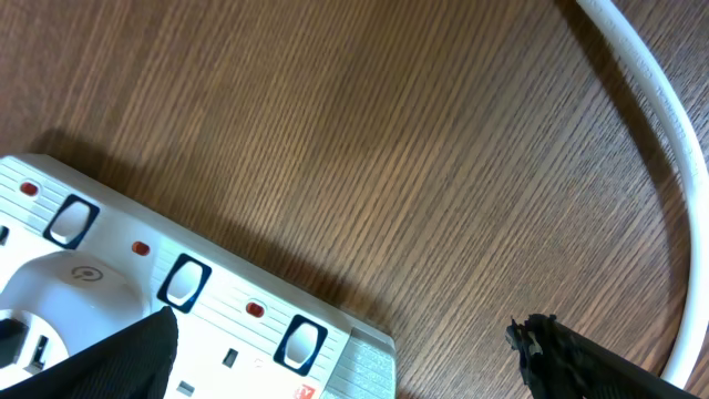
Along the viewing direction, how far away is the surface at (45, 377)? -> 0.060m from the camera.
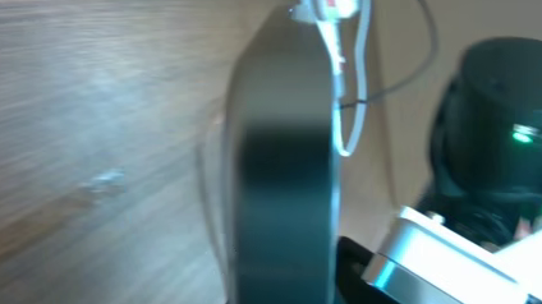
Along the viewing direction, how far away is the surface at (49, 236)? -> 0.211m from the camera.
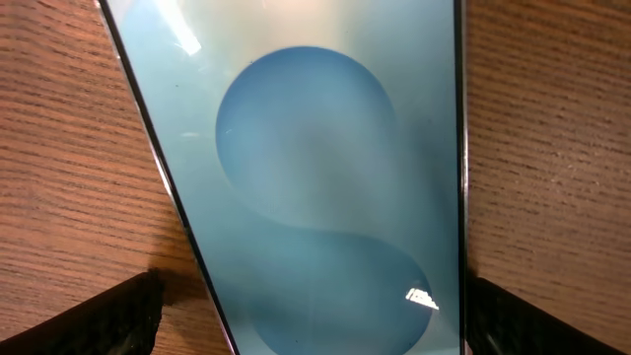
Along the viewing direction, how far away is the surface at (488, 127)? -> 0.079m from the camera.
